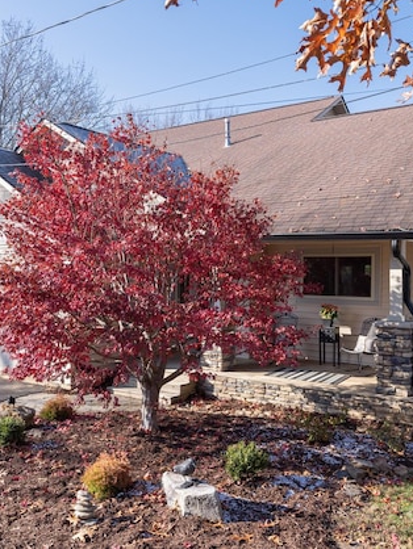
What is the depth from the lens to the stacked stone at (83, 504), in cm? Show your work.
Edge pixels: (85, 490), (85, 524)
True size across the view ≈ 29.0 cm
Size in pixels = 524 - 490 = 34 px
Focal length ≈ 500 px
Distance = focal length × true size / size in pixels = 500 × 29.0 / 34 = 426.5 cm
